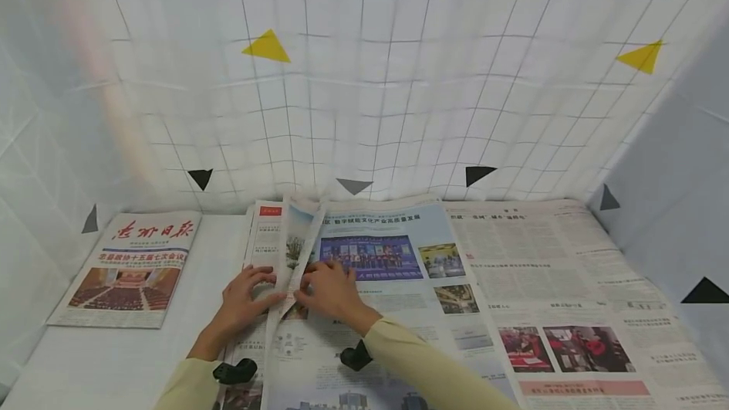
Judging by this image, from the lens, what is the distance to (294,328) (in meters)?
0.56

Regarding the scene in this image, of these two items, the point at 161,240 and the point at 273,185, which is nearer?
the point at 161,240

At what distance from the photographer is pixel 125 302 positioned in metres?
0.56

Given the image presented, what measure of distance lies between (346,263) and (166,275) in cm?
32.2

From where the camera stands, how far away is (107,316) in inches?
21.23

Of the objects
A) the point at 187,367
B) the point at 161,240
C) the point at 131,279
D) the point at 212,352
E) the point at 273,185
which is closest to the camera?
the point at 187,367

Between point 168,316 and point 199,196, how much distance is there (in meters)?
0.31

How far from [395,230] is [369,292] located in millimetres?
176

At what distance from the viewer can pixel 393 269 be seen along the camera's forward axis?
66.9 centimetres

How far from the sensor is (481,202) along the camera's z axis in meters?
0.85

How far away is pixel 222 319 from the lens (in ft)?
1.61

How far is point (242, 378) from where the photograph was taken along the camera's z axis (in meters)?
0.46

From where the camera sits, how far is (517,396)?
0.49 m

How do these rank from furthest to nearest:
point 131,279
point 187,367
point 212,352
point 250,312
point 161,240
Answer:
point 161,240, point 131,279, point 250,312, point 212,352, point 187,367

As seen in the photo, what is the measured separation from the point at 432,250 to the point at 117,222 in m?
0.63

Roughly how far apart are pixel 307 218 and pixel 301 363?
0.957 feet

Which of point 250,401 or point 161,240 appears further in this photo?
point 161,240

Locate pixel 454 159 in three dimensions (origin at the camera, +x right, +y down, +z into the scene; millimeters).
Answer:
(181, -101, 775)

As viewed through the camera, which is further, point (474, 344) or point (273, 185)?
point (273, 185)

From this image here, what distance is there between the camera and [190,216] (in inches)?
28.78

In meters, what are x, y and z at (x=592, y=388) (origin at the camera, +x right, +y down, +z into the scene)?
(0.325, 0.289, 0.532)

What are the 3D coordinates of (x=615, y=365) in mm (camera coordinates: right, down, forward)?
(375, 267, 565)

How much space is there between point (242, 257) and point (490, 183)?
543 mm
